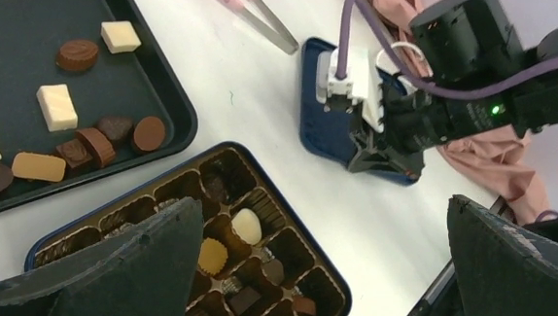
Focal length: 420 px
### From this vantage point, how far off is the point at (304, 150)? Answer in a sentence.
Looking through the camera, the point at (304, 150) is about 0.488 m away.

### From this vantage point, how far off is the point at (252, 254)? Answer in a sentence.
Looking through the camera, the point at (252, 254) is about 0.343 m away.

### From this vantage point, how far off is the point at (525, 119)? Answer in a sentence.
Looking through the camera, the point at (525, 119) is about 0.309 m away.

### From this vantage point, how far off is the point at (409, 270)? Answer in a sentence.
Looking through the camera, the point at (409, 270) is about 0.488 m away.

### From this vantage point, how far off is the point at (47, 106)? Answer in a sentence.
Looking through the camera, the point at (47, 106) is about 0.355 m away.

